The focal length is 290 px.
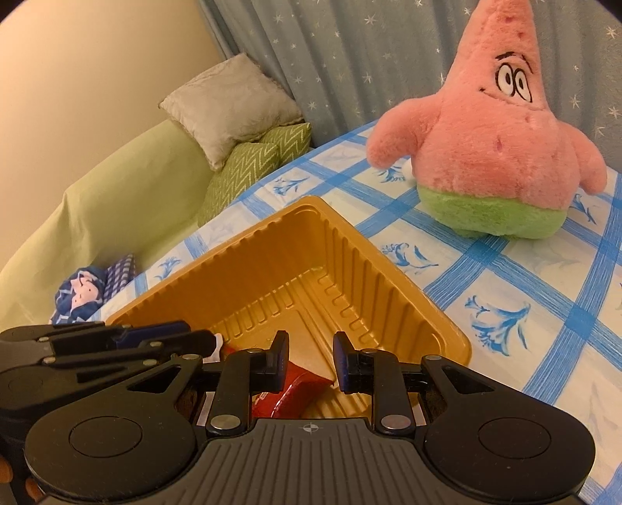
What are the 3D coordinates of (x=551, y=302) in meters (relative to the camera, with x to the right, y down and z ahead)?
(0.203, 0.028, 0.182)

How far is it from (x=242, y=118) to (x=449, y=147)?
0.938 m

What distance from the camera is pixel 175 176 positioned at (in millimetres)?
1041

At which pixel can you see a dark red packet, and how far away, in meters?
(294, 392), 0.188 meters

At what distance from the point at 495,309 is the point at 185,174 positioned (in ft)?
3.803

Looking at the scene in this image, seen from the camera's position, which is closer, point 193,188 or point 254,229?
point 254,229

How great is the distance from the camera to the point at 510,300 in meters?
0.200

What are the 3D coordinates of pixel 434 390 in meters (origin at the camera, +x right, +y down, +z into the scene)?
(0.035, 0.035, 0.073)

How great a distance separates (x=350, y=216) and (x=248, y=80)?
97.0cm

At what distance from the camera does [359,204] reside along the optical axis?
35.1 centimetres

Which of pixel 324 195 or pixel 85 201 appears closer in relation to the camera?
pixel 324 195

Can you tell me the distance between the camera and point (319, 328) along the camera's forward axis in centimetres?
25.2

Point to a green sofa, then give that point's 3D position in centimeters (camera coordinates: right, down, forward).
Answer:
(116,201), at (-77.5, -26.9, 95.4)

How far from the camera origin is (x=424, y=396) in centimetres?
8.1

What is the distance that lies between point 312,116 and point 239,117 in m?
0.275

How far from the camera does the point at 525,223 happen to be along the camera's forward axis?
0.188 m

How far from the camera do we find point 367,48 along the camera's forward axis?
57.3cm

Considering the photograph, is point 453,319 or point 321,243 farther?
point 321,243

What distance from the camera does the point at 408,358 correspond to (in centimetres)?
18.6
